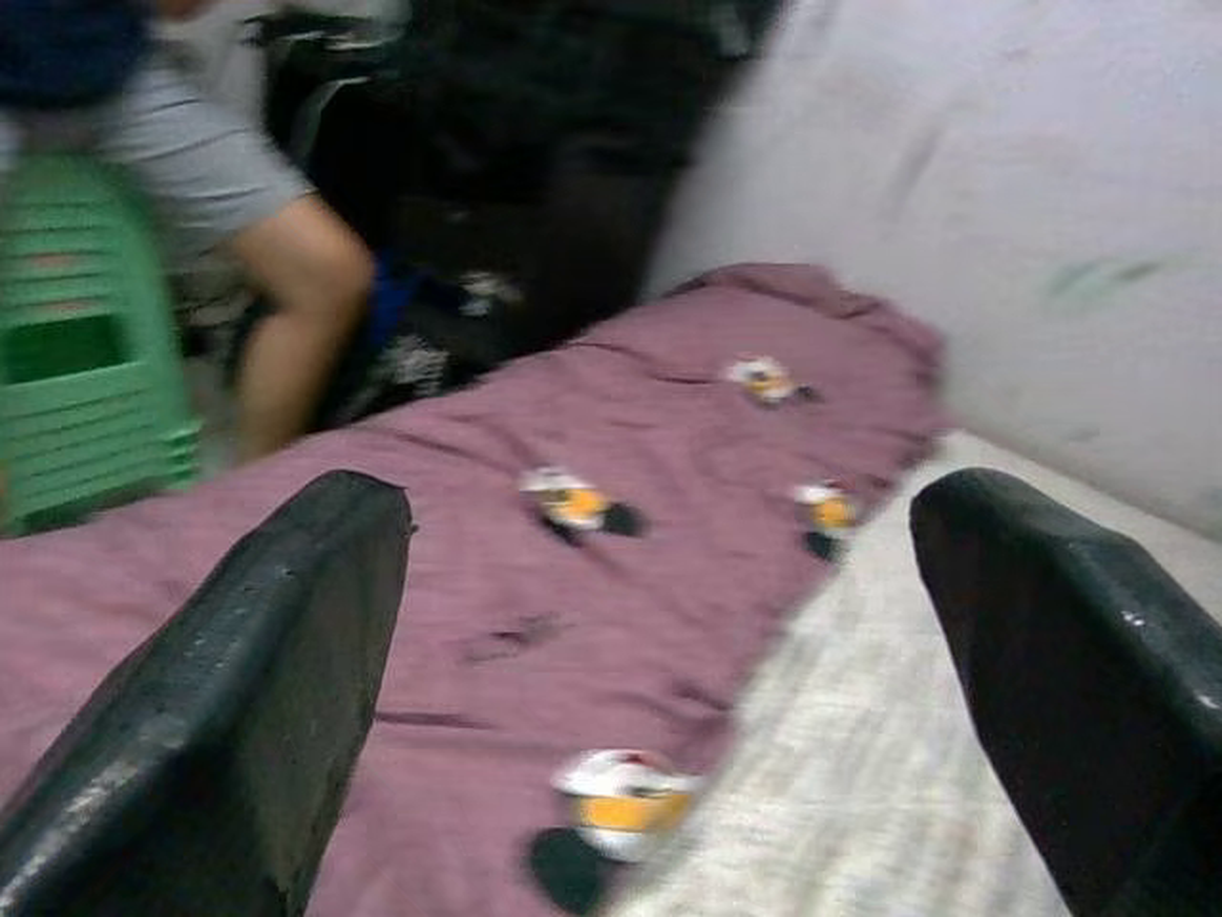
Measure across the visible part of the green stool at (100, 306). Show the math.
Actual span ≈ 45.7 cm
Edges: (100, 165), (100, 503)
Apparent span = 503 - 165 = 338 px
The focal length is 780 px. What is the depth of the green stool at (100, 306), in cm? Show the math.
Distance from the camera = focal length * actual span / apparent span = 780 * 45.7 / 338 = 105.5 cm
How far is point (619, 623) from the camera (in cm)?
63.3
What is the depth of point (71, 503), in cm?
105.6
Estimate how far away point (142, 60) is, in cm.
90.2
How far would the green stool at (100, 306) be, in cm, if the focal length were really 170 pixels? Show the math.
Distance from the camera = focal length * actual span / apparent span = 170 * 45.7 / 338 = 23.0 cm
